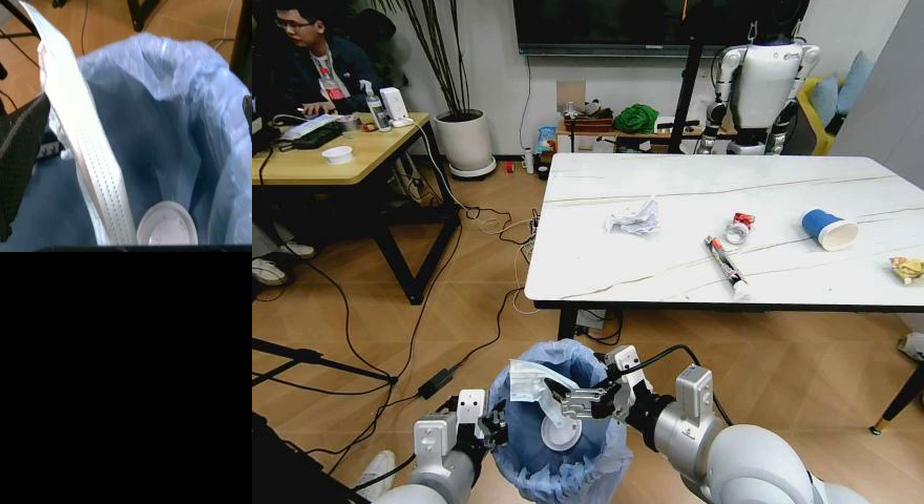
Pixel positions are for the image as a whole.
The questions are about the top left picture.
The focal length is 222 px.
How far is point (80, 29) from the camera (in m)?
1.674
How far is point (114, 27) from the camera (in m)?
1.561
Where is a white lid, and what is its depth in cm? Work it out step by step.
Position in the image: (169, 226)
Endpoints: (139, 223), (194, 223)
Apparent size = 194 - 139 = 55 px
Physical size ≈ 7.7 cm
Depth = focal length · physical size / apparent size = 222 · 7.7 / 55 = 31.1 cm
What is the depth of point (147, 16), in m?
1.508
